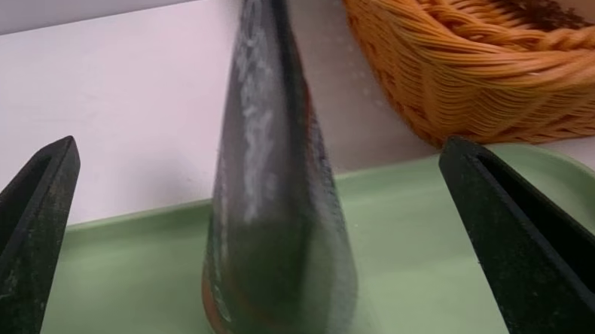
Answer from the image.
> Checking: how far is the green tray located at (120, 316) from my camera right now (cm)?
~17.6 cm.
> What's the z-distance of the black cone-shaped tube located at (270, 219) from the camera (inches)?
~3.1 in.
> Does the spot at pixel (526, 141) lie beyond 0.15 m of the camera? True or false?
True.
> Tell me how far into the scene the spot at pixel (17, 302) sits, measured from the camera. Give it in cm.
~7.5 cm.
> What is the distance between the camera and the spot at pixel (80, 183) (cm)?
~21.3 cm.
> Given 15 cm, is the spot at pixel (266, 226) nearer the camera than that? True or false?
True.
